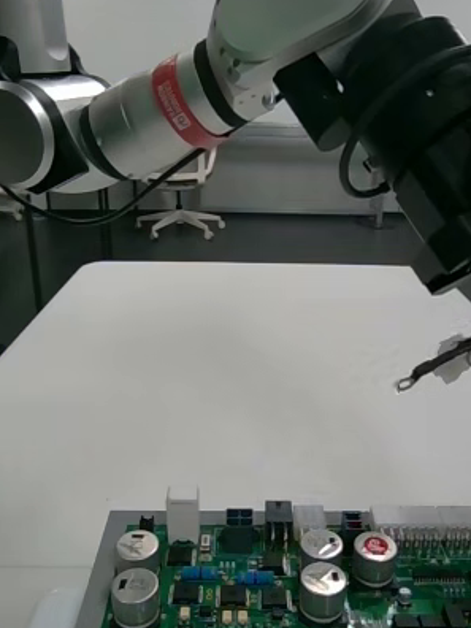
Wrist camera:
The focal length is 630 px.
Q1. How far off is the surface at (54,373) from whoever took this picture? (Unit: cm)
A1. 79.3 cm

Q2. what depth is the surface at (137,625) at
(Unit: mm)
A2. 226 mm

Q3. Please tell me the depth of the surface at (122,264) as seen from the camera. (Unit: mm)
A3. 1294 mm

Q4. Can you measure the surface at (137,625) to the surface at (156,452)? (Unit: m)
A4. 0.390 m

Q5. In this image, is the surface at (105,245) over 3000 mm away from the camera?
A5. yes

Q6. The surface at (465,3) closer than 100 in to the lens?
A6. no

